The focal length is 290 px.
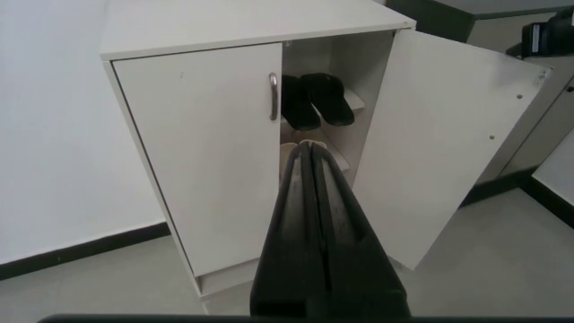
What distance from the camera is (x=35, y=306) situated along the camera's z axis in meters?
0.862

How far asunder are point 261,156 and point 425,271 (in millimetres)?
812

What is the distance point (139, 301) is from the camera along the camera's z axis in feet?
2.918

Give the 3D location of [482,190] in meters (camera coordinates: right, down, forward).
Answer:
(0.835, 0.111, 1.225)

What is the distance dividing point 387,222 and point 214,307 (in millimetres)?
577

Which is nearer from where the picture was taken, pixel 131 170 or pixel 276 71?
pixel 276 71

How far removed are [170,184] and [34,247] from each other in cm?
68.2

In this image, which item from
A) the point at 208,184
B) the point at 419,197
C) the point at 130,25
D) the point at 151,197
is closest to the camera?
the point at 130,25

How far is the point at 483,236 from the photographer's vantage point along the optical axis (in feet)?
3.779

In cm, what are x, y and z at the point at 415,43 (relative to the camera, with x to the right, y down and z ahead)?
(23.6, -22.0, 52.5)

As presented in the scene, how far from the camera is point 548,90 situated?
867mm

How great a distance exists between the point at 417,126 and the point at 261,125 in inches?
13.43

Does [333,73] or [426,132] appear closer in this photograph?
[426,132]

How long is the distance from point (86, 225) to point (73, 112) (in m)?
0.401

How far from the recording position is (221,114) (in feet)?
1.587

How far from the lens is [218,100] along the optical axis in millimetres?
465

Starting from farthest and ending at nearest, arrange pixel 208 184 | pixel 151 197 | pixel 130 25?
pixel 151 197 → pixel 208 184 → pixel 130 25

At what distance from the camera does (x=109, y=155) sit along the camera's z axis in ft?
2.515

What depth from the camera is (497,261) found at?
42.99 inches

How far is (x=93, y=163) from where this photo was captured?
766 mm

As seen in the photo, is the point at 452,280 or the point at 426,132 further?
the point at 452,280

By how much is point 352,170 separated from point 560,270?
991 mm

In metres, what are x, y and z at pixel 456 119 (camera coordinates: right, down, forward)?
(0.343, -0.090, 0.579)
